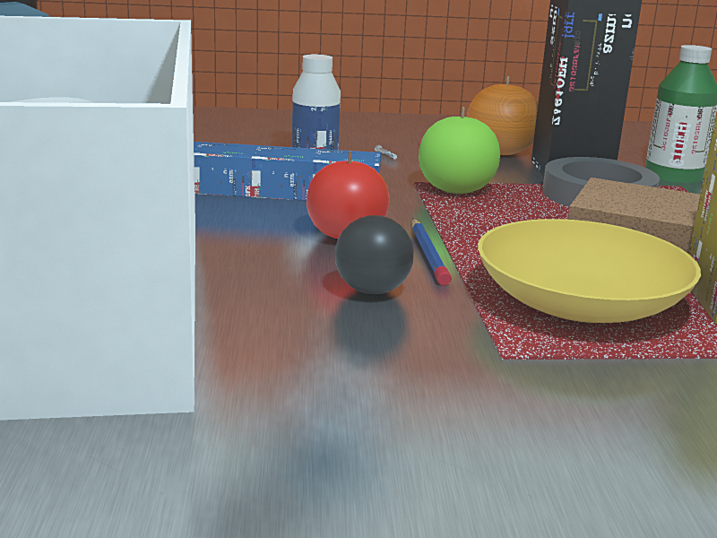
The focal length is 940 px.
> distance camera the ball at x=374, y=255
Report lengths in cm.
Roughly 64.4 cm.
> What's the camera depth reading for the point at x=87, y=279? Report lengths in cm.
Roughly 47.9 cm.
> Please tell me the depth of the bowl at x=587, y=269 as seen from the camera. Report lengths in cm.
Roughly 71.8 cm.
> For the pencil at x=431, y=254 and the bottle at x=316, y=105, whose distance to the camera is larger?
The bottle.
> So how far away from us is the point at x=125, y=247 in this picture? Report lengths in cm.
Roughly 47.6 cm.
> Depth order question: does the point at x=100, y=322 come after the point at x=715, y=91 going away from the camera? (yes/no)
No.
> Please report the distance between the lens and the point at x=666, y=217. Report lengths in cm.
Roughly 73.1 cm.
